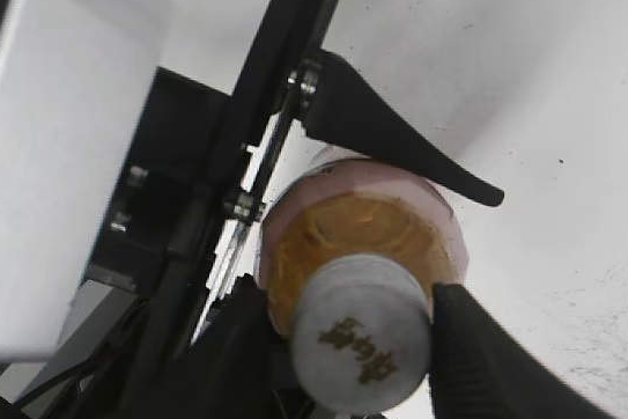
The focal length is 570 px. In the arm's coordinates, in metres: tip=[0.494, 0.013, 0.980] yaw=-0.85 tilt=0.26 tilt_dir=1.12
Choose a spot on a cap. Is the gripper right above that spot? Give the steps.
Cap: at (362, 332)
Going straight down, the gripper lands at: (351, 330)
Gap right in the image ≈ 0.003 m
Gap up in the image ≈ 0.005 m
Image right, in the arm's axes = (cos(yaw), sin(yaw)) = (cos(-0.85), sin(-0.85)) = (0.660, -0.751)
Image up, in the arm's axes = (-sin(yaw), cos(yaw)) = (0.751, 0.660)
Move = gap right × image right + gap up × image up = 0.003 × (0.660, -0.751) + 0.005 × (0.751, 0.660) = (0.006, 0.001) m
Goal = tip + move = (0.494, 0.013) + (0.006, 0.001) = (0.500, 0.014) m
Distance to move = √(0.006² + 0.001²) = 0.006 m
Lined up (within 0.02 m)? 0.006 < 0.02, so yes
